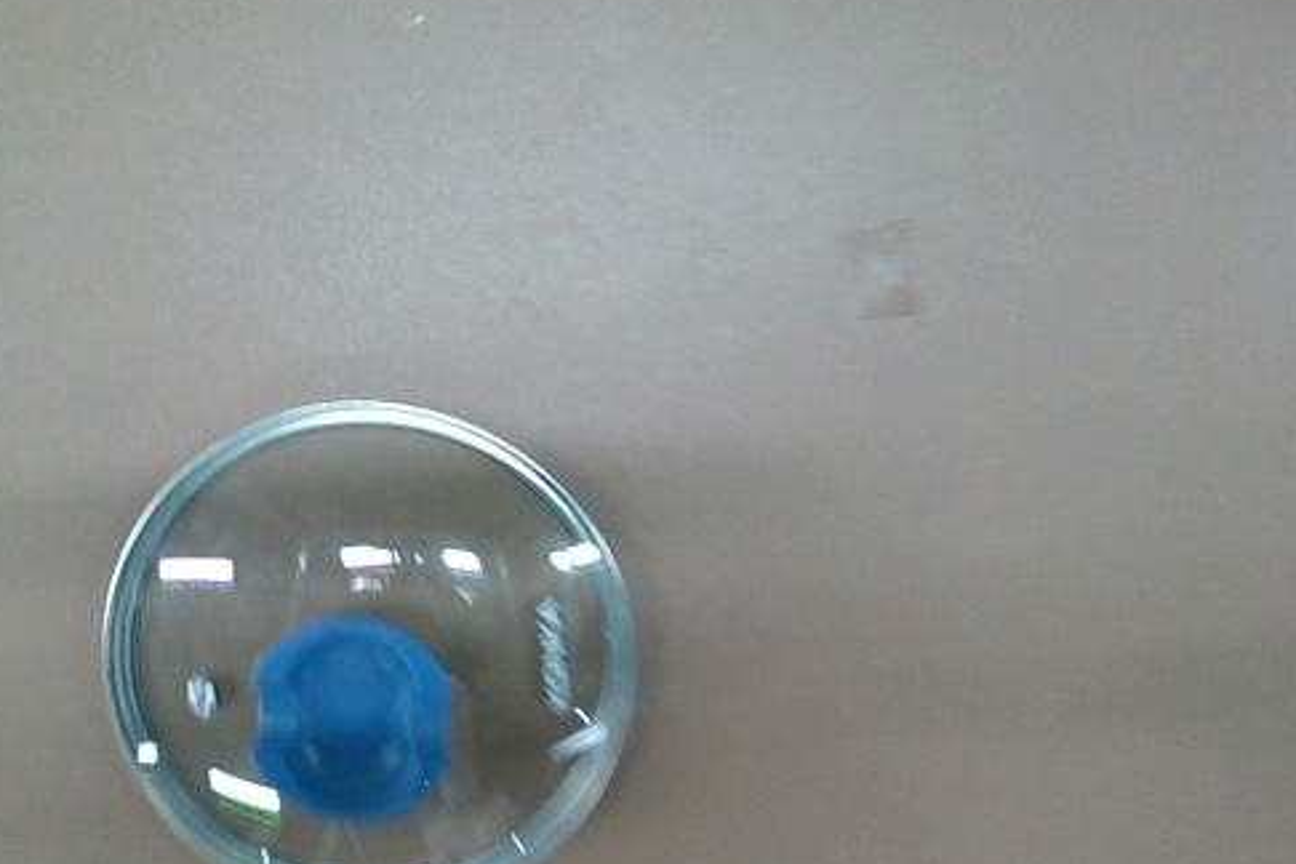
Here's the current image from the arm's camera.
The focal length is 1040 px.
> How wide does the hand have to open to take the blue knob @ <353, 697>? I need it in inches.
2.2 in.
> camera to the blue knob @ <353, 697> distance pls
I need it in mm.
301 mm.
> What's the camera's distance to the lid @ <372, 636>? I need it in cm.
30.2 cm.
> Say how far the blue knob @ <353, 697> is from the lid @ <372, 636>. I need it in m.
0.019 m.
